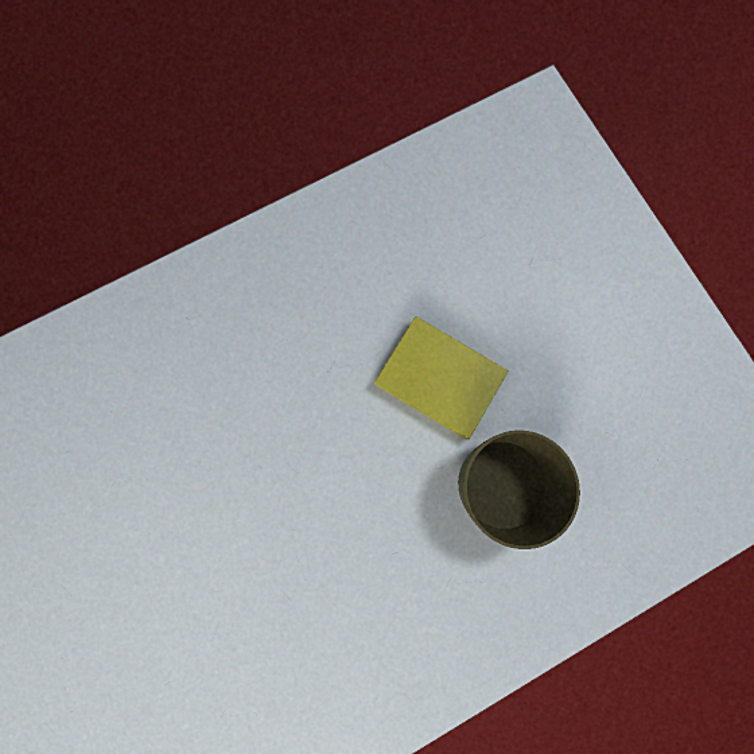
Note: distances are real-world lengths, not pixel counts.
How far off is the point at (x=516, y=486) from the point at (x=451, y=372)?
About 4.9 inches
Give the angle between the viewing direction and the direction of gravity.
About 9°
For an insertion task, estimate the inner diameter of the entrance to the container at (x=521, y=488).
About 3.6 inches
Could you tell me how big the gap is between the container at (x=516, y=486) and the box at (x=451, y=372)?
About 0.4 inches
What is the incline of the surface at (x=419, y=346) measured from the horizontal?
About 0°
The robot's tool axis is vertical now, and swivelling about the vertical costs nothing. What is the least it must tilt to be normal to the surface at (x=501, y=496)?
About 0°
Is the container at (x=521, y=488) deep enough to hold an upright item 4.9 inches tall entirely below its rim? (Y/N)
N
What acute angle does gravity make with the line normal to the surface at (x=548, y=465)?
About 84°
